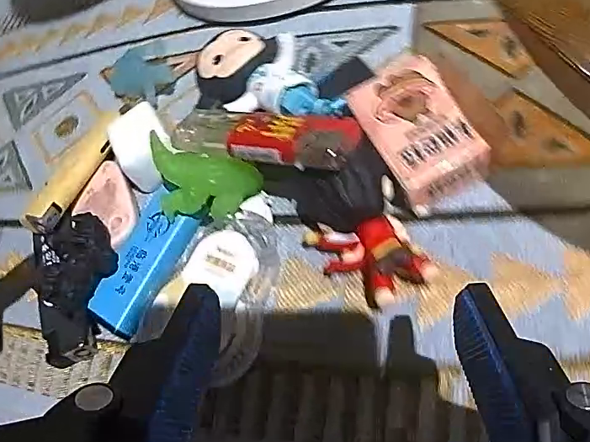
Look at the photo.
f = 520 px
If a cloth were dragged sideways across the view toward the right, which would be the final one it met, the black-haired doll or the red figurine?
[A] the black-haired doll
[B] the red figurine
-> B
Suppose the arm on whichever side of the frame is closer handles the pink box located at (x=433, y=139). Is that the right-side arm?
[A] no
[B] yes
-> B
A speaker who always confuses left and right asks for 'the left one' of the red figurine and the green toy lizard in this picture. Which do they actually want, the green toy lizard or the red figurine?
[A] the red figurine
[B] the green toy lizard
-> A
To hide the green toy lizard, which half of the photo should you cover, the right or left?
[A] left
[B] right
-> A
